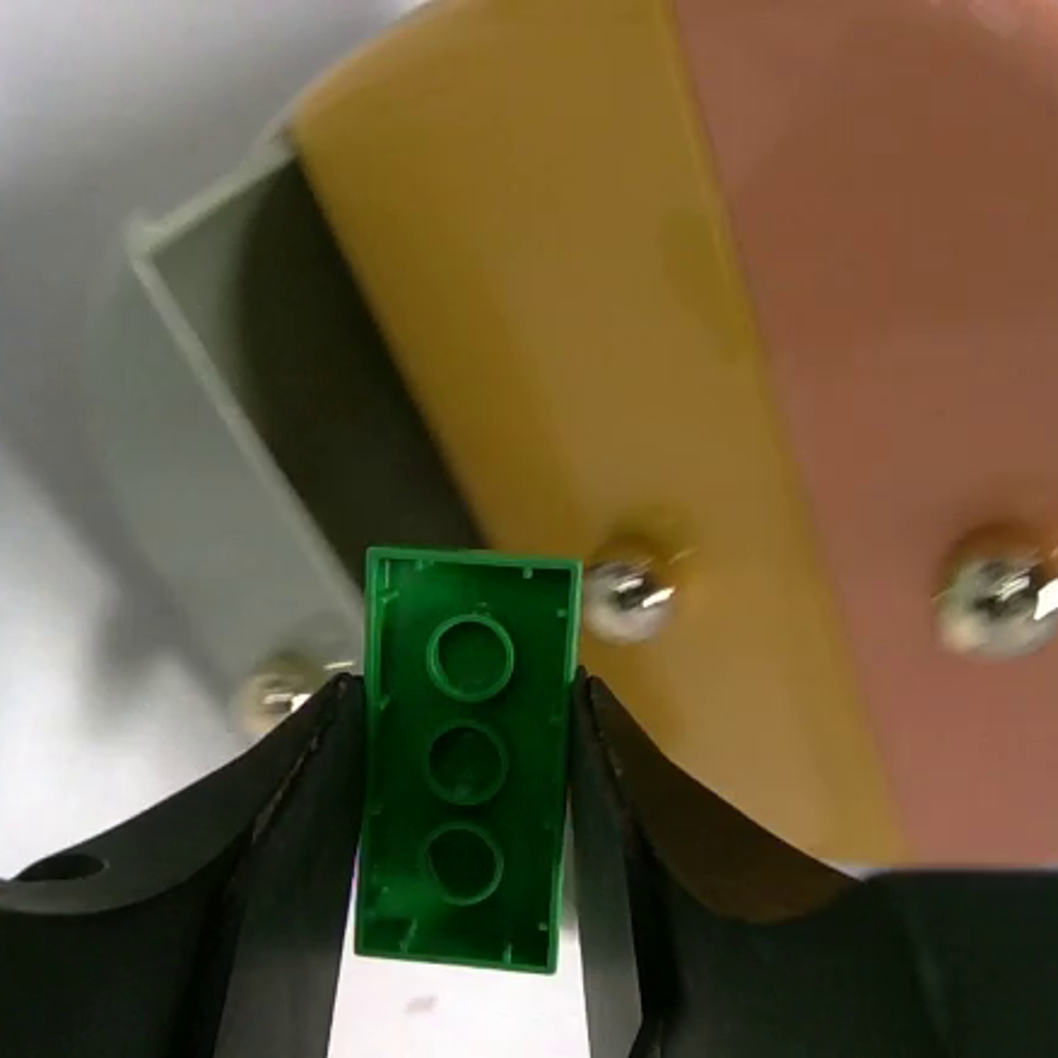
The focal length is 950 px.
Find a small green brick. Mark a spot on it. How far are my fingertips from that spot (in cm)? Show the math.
Where the fingertips would meet: at (466, 698), depth: about 14.9 cm
Small green brick: at (471, 627), depth: about 13.7 cm
Ahead = object depth - fingertip depth = 13.7 - 14.9 = -1.2 cm
Right of the fingertips: about 0.1 cm
Down from the fingertips: about -1.2 cm
Straight-line distance = sqrt(ahead^2 + right^2 + down^2) = sqrt((-1.2)^2 + 0.1^2 + (-1.2)^2) = 1.7 cm
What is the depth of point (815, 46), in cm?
12.5
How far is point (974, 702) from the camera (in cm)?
17.7
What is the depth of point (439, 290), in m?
0.189
